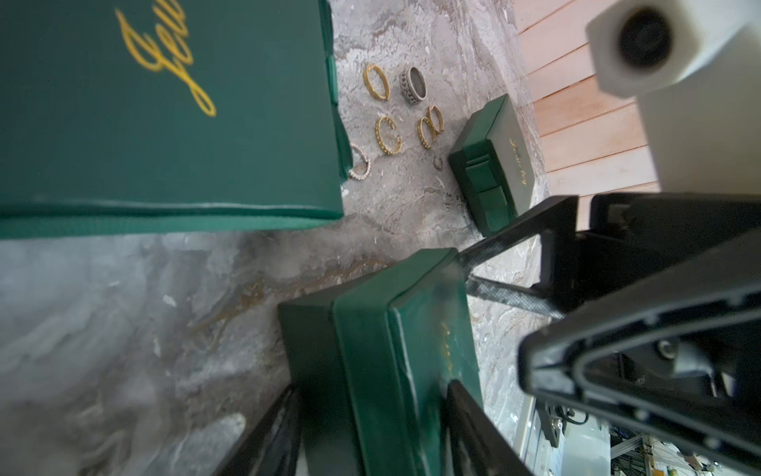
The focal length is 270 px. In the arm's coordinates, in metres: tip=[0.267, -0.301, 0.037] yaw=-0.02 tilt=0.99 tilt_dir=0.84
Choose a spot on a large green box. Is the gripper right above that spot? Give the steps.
Large green box: pixel (170, 121)
Going straight down, the gripper lands at: (373, 394)
Offset right in the image ≈ -0.069 m
Offset up in the image ≈ 0.062 m
Image right, in the arm's axes = (cos(yaw), sin(yaw)) = (cos(-0.02), sin(-0.02)) = (1.000, -0.020)
Image up, in the arm's axes = (-sin(yaw), cos(yaw)) = (0.020, 1.000)
Move = offset right × image right + offset up × image up = -0.069 × (1.000, -0.020) + 0.062 × (0.020, 1.000) = (-0.068, 0.063) m
New position = tip + move = (0.267, -0.301) + (-0.068, 0.063) = (0.199, -0.238) m
Length of the move = √((-0.068)² + 0.063²) = 0.093 m
Lined up (within 0.02 m)? 0.093 ≥ 0.02, so no
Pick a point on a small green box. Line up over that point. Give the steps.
Small green box: pixel (490, 162)
Going straight down, the gripper lands at: (373, 394)
Offset right in the image ≈ 0.106 m
Offset up in the image ≈ 0.121 m
Image right, in the arm's axes = (cos(yaw), sin(yaw)) = (cos(-0.02), sin(-0.02)) = (1.000, -0.020)
Image up, in the arm's axes = (-sin(yaw), cos(yaw)) = (0.020, 1.000)
Move = offset right × image right + offset up × image up = 0.106 × (1.000, -0.020) + 0.121 × (0.020, 1.000) = (0.108, 0.119) m
New position = tip + move = (0.267, -0.301) + (0.108, 0.119) = (0.375, -0.182) m
Length of the move = √(0.108² + 0.119²) = 0.161 m
Lined up to begin with (within 0.02 m)? 0.161 ≥ 0.02, so no
